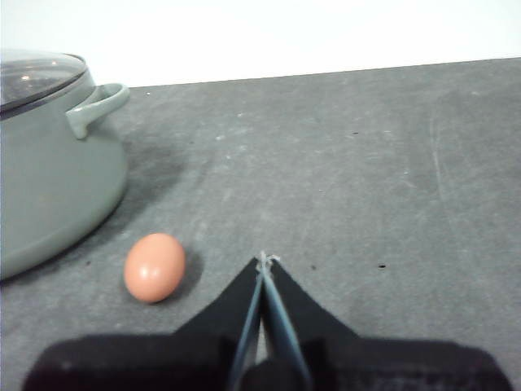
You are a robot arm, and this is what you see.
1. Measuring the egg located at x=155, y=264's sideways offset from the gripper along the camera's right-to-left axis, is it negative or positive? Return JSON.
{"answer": "positive"}
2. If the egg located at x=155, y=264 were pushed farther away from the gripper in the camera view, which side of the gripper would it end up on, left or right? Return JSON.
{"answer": "left"}
